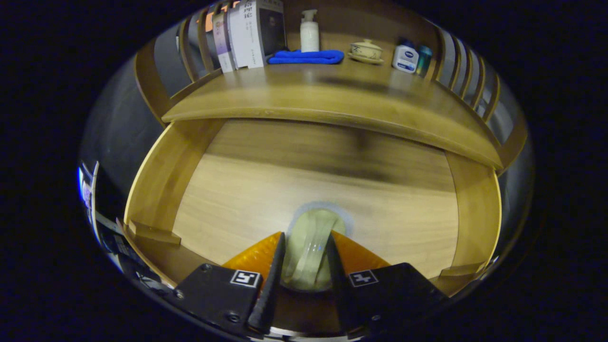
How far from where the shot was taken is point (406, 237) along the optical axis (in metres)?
0.15

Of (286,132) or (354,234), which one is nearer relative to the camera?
(354,234)

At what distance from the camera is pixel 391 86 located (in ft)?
0.47

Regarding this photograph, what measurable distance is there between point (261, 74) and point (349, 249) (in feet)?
0.88

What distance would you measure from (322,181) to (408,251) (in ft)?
0.53

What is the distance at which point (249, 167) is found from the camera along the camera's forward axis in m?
0.21

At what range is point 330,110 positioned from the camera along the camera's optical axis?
101 millimetres

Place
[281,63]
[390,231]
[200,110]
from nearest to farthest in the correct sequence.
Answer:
[200,110] < [390,231] < [281,63]

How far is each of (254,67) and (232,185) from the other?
257 mm

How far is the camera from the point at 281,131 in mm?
249

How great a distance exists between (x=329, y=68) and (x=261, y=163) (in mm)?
202

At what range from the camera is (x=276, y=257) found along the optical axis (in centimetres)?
9.1

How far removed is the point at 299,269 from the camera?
0.10 m

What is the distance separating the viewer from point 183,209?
0.18m

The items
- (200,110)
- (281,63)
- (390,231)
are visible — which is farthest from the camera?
(281,63)

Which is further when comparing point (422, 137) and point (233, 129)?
point (233, 129)

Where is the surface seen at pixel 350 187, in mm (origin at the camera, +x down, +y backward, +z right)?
(21, -188, 53)

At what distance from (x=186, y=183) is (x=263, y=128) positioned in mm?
178

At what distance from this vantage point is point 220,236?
15.7 cm

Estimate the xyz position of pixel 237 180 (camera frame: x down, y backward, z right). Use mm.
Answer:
(12, -201, -101)

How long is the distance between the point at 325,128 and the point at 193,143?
0.23m

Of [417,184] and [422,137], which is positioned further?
[417,184]

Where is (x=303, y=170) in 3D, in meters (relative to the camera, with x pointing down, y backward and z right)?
(-0.005, -0.204, -0.007)
